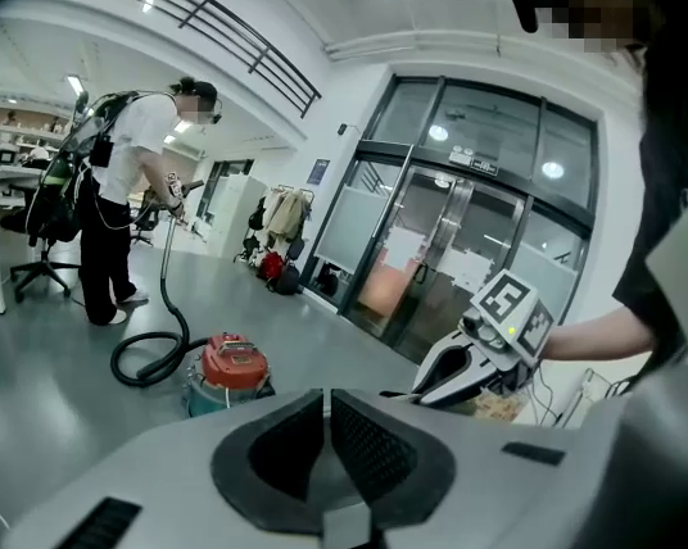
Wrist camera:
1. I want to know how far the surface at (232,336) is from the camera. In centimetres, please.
Depth: 67.6 centimetres.
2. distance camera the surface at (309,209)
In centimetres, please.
That's 283.1 centimetres.
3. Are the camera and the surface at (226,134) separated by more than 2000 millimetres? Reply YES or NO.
YES
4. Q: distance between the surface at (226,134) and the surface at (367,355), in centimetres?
It comes to 559.5 centimetres.
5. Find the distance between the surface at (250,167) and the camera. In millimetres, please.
Estimated at 4308 millimetres.
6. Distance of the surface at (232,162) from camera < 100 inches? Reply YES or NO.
NO
